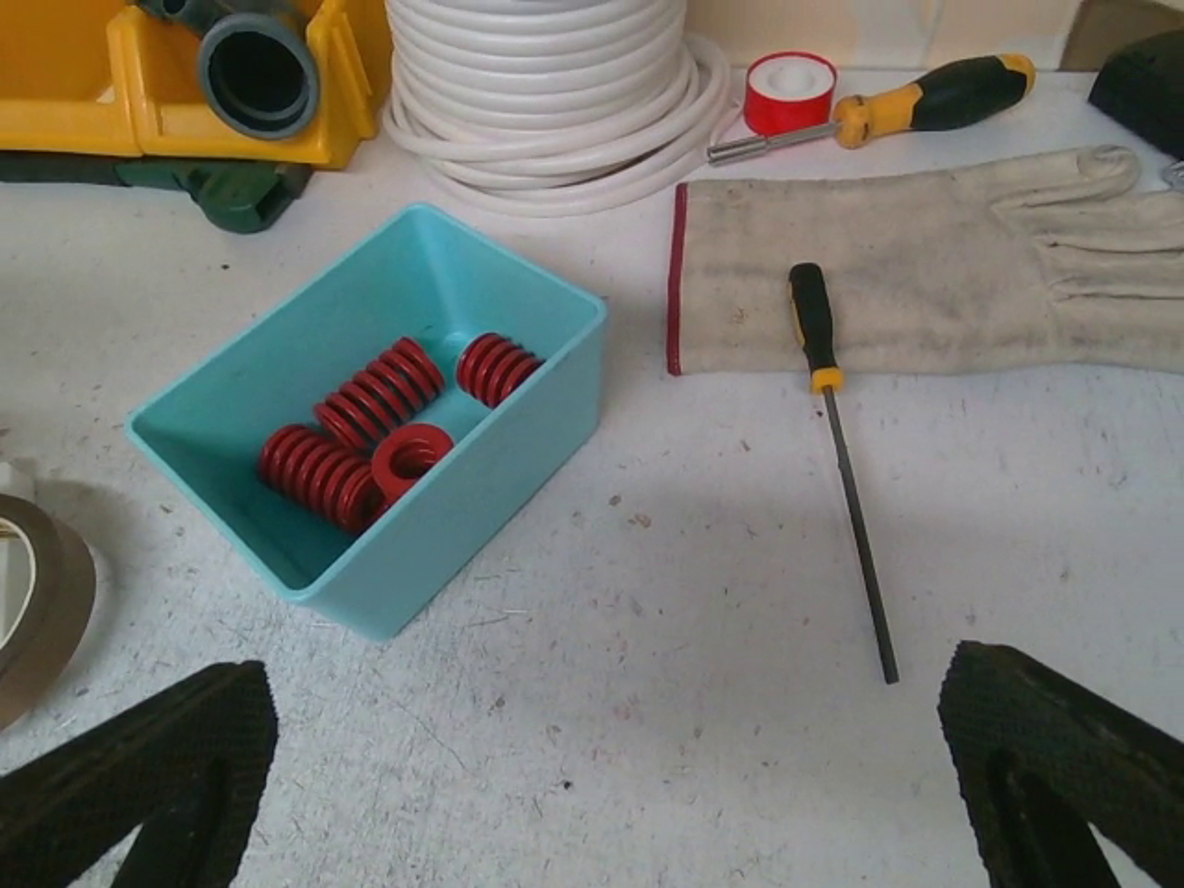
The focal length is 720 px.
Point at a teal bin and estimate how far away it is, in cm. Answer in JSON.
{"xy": [430, 282], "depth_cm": 32.4}
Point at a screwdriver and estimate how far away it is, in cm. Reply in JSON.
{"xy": [959, 93], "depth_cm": 38.3}
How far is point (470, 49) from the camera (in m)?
0.34
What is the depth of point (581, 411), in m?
0.29
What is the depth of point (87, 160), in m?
0.43
